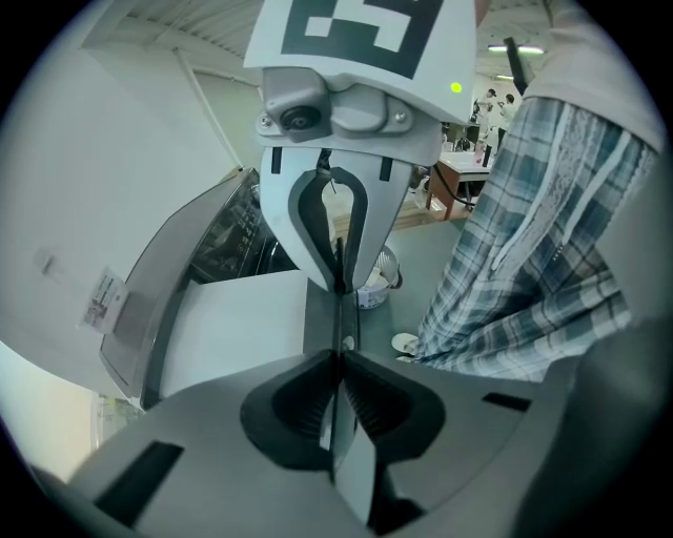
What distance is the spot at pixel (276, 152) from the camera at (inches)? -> 3.2 inches.
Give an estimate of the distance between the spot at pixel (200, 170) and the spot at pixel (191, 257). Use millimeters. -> 1588 millimeters.
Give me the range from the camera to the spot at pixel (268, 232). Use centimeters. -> 41.1 centimeters.
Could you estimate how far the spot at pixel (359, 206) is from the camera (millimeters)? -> 101 millimeters.
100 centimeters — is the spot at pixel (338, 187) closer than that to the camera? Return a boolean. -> False
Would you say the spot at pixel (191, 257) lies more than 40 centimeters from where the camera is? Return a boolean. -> False
